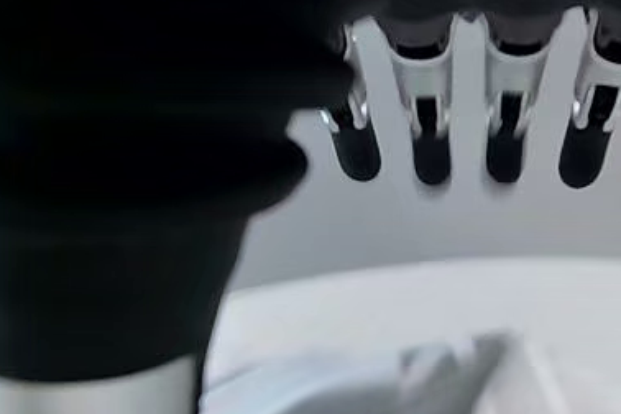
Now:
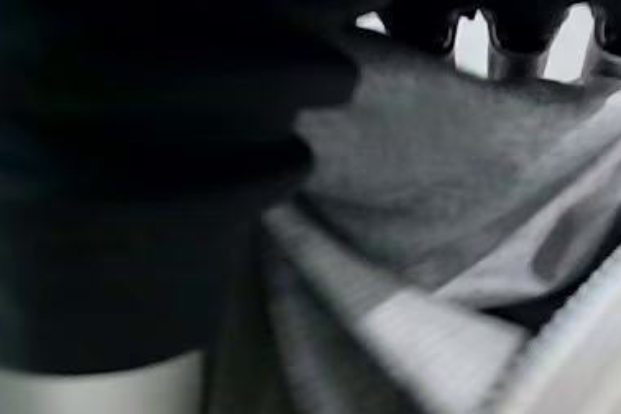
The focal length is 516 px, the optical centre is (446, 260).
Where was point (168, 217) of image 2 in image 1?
on the gripper
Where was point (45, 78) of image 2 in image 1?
on the gripper
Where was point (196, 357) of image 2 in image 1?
on the gripper
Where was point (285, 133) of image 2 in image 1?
on the gripper
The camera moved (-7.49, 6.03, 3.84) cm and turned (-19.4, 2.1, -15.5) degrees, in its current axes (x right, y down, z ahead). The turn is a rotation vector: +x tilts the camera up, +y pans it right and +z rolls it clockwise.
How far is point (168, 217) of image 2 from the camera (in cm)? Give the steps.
Same point in image 1: it moves with the camera, so can't triangulate
Depth ≈ 5.4 cm
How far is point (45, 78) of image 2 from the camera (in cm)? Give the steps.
Same point in image 1: it moves with the camera, so can't triangulate
Depth ≈ 4.5 cm
